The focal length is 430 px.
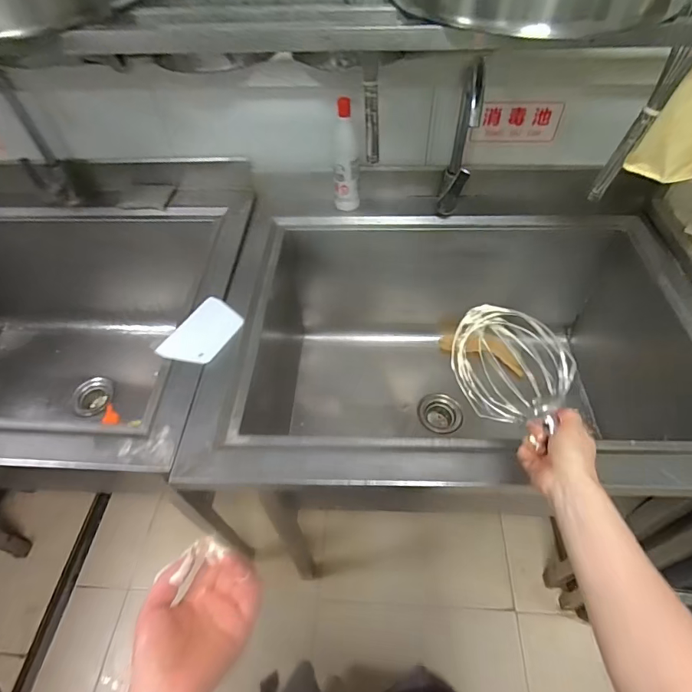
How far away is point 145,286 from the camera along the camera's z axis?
4.620 ft

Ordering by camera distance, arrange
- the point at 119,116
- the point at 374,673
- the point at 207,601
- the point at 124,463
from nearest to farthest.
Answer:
the point at 207,601 → the point at 124,463 → the point at 119,116 → the point at 374,673

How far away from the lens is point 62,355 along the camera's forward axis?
1289 millimetres

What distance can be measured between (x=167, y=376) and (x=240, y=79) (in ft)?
2.074

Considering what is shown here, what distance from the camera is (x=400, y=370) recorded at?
1.285 meters

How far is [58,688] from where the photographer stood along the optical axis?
1179 mm

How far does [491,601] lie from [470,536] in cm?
19.0

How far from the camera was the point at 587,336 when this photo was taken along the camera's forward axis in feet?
3.653

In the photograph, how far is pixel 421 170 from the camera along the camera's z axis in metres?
1.046

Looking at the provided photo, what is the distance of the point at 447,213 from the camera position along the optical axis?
0.992m

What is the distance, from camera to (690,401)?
83.1 centimetres

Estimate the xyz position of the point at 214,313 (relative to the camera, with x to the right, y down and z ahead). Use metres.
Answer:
(-0.251, -0.062, 0.827)

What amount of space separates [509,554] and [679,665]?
116.5 cm

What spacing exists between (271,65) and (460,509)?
4.429ft

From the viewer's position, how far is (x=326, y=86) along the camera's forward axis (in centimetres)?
89.4

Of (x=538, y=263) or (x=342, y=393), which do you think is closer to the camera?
(x=538, y=263)

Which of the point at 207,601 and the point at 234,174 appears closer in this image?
the point at 207,601

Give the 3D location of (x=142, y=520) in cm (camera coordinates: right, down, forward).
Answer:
(-69.6, 60.2, 146.2)

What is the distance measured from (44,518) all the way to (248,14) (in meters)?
1.569

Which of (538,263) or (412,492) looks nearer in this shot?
(538,263)

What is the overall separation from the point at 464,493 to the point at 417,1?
1.317 m

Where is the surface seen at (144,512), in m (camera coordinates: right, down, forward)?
(-0.695, 0.576, 1.473)

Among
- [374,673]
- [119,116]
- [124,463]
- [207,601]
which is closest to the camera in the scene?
[207,601]
